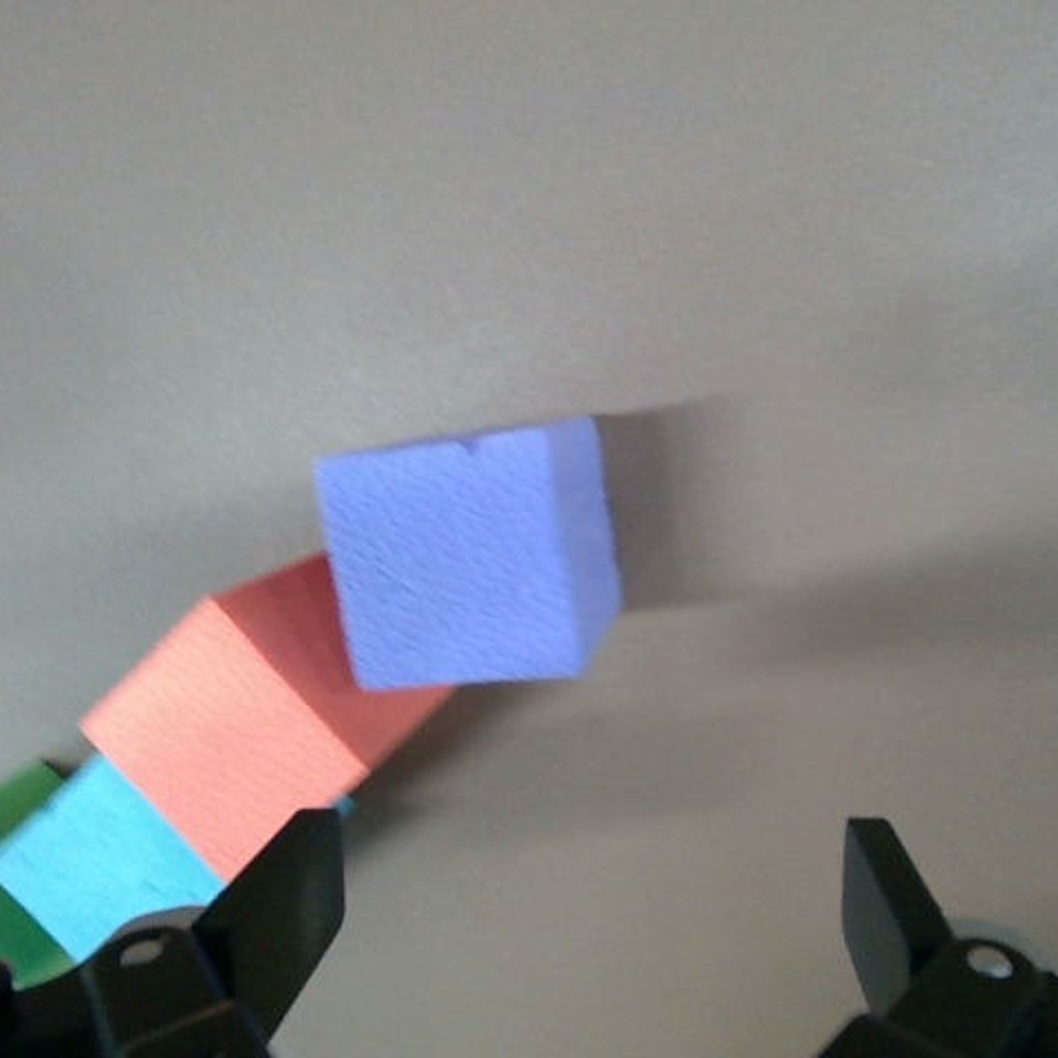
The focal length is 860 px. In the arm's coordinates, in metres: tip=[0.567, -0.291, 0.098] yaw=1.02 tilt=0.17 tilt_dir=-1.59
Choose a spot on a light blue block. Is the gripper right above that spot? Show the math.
Light blue block: at (472, 556)
Where the gripper would land: (664, 680)
Error right in the picture ≈ -0.036 m
Error up in the picture ≈ 0.052 m
Picture right, in the arm's axes = (cos(yaw), sin(yaw)) = (cos(1.02), sin(1.02)) = (0.523, 0.852)
Picture up, in the arm's axes = (-sin(yaw), cos(yaw)) = (-0.852, 0.523)
Move = error right × picture right + error up × picture up = -0.036 × (0.523, 0.852) + 0.052 × (-0.852, 0.523) = (-0.063, -0.003) m
New position = tip + move = (0.567, -0.291) + (-0.063, -0.003) = (0.504, -0.294) m
Length of the move = √((-0.063)² + (-0.003)²) = 0.063 m
Lined up (within 0.02 m)? 0.063 ≥ 0.02, so no
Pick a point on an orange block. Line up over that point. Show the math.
Orange block: at (241, 726)
Where the gripper would land: (664, 680)
Error right in the picture ≈ -0.102 m
Error up in the picture ≈ 0.007 m (measured parallel to the ground, though from here the point appears below the landing spot)
Picture right, in the arm's axes = (cos(yaw), sin(yaw)) = (cos(1.02), sin(1.02)) = (0.523, 0.852)
Picture up, in the arm's axes = (-sin(yaw), cos(yaw)) = (-0.852, 0.523)
Move = error right × picture right + error up × picture up = -0.102 × (0.523, 0.852) + 0.007 × (-0.852, 0.523) = (-0.059, -0.083) m
New position = tip + move = (0.567, -0.291) + (-0.059, -0.083) = (0.508, -0.374) m
Length of the move = √((-0.059)² + (-0.083)²) = 0.102 m
Lined up already (within 0.02 m)? 0.102 ≥ 0.02, so no
